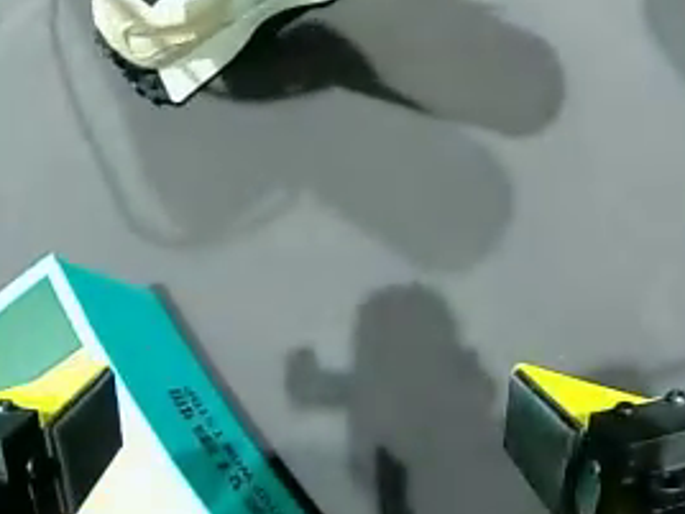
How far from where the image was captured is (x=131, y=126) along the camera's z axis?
1.328 ft

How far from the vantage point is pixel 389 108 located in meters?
0.400

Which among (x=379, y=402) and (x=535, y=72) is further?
(x=535, y=72)

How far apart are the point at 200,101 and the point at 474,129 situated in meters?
0.216

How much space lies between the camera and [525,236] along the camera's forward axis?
0.379 m

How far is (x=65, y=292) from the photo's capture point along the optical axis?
239 millimetres

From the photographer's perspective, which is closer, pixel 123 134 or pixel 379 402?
pixel 379 402

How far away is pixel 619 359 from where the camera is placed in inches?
14.16

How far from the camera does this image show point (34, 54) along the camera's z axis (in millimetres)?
422

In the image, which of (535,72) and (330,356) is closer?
(330,356)

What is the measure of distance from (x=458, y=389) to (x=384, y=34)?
281mm

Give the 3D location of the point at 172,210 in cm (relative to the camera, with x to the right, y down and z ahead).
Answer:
(-12.7, -3.3, 39.1)

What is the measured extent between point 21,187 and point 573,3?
510 millimetres

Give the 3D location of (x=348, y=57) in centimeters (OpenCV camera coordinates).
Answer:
(0.5, -15.8, 40.9)

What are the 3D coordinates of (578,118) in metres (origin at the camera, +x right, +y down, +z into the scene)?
(0.190, -0.105, 0.393)

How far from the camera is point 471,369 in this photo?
364 mm

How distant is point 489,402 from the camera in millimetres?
359

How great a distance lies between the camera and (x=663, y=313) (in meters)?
0.363

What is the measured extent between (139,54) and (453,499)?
0.394 metres

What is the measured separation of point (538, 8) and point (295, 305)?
32.1 cm

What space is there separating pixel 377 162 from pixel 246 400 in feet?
0.640
